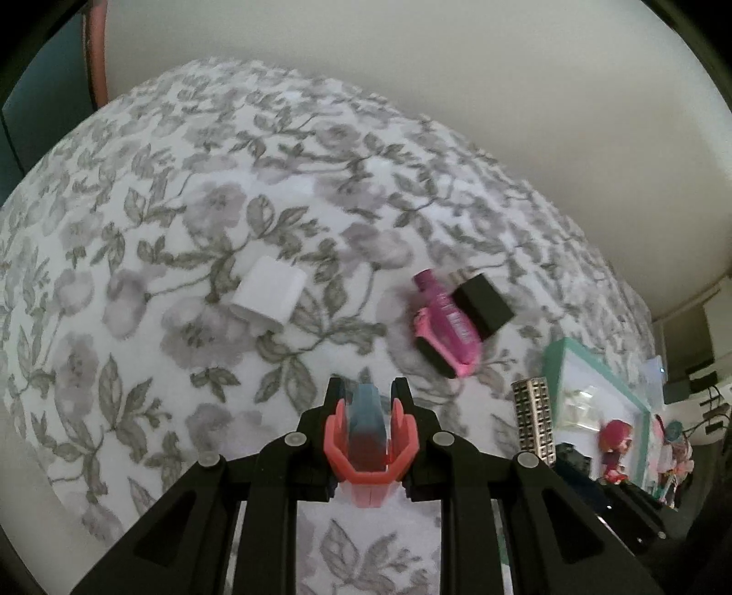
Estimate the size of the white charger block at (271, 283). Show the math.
Real size ≈ 5.3 cm
Endpoints: (252, 325), (283, 261)
Apparent size = √((283 - 252)² + (325 - 261)²) = 71 px
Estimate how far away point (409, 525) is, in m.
0.164
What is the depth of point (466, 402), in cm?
21.6
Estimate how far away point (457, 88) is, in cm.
35.4
